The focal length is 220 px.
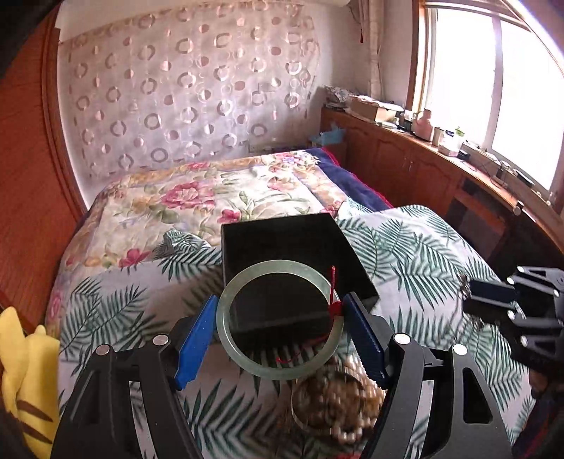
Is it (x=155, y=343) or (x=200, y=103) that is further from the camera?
(x=200, y=103)

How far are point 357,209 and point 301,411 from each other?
837 mm

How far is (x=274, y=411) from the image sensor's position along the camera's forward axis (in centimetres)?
14.3

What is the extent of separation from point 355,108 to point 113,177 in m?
2.224

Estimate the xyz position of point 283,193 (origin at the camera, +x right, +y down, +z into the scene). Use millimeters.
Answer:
(9, -209, 962)

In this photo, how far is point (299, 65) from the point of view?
1.496m

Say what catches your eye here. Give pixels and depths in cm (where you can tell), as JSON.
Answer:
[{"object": "yellow toy", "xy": [25, 381]}, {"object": "floral bedspread", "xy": [197, 198], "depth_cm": 91.5}, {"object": "open black box", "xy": [282, 240], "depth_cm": 25.7}, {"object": "pale green jade bangle", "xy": [243, 357]}]

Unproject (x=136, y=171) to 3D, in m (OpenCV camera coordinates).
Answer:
(-1.309, -0.624, 1.570)

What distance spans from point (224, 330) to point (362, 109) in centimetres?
186.8

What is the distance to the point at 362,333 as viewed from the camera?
0.085 meters

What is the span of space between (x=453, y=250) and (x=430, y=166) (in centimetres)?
110.1

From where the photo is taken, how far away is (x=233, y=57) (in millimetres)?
1287

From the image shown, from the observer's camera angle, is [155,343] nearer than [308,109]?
Yes

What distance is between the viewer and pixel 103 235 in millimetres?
641

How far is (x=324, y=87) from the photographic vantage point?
1.724m

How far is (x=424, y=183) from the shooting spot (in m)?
1.146

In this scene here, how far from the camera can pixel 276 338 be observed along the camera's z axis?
0.553ft
